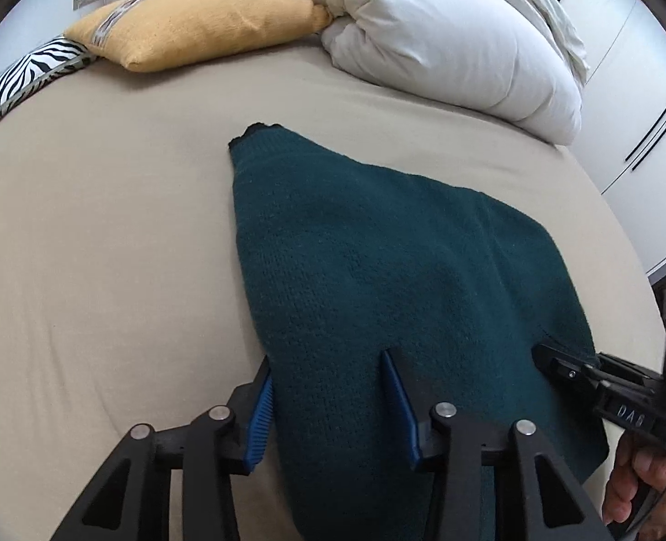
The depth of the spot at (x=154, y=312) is 12.1 centimetres.
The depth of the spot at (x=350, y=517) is 7.7 centimetres.
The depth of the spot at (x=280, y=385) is 9.8 centimetres.
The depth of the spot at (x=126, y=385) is 9.9 centimetres.
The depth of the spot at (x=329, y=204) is 14.1 centimetres.
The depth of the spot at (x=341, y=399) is 9.5 centimetres.
